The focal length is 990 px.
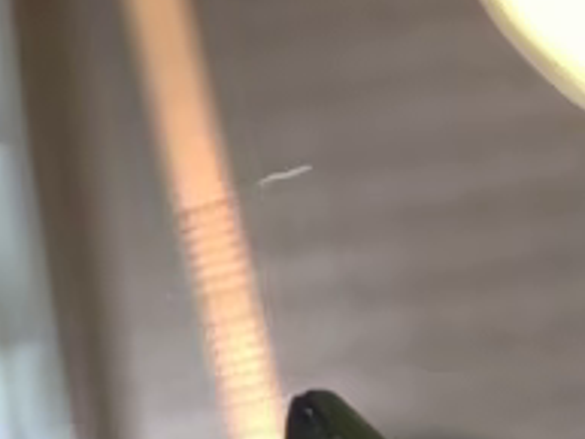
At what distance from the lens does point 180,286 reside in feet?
0.854

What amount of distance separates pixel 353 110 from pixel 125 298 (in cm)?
7.7

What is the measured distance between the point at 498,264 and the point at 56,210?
0.385 ft

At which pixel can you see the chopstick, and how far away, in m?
[162, 40], 0.251 m

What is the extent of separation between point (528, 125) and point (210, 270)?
92 mm

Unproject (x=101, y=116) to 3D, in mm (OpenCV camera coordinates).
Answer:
(-49, -26, 250)

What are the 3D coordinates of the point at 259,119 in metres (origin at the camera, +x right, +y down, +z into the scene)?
(-0.009, -0.026, 0.261)

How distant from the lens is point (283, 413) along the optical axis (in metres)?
0.270

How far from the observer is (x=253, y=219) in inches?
10.36

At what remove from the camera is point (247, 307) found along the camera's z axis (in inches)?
10.44

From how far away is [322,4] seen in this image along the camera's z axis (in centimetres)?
26.1

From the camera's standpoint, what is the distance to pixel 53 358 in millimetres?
248

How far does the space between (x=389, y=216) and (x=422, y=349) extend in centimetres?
3.6

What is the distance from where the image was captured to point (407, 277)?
274 millimetres

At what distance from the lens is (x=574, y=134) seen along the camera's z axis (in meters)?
0.280
